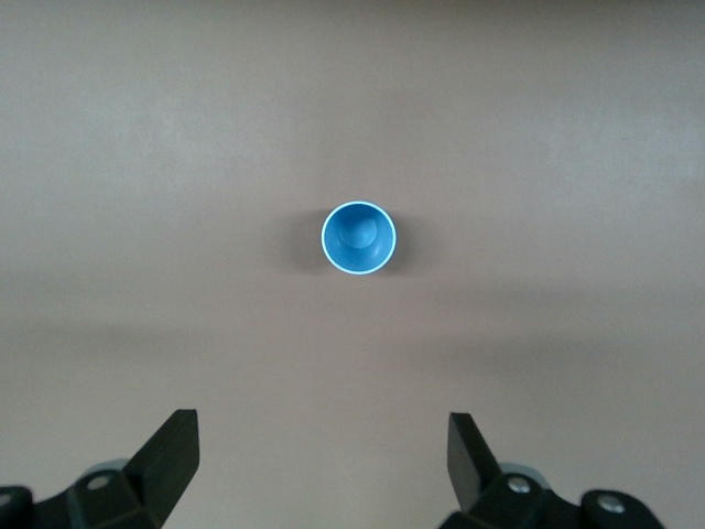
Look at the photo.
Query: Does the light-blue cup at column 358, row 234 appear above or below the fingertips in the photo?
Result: In the photo, the light-blue cup at column 358, row 234 is above the fingertips.
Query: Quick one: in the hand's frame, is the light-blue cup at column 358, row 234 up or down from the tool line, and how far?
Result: Go 0.06 m up.
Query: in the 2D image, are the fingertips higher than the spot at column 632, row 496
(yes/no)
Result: Yes.
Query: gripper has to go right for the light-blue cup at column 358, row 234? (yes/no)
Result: Yes.
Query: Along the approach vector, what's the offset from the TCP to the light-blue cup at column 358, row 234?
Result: 0.40 m from the fingertips.
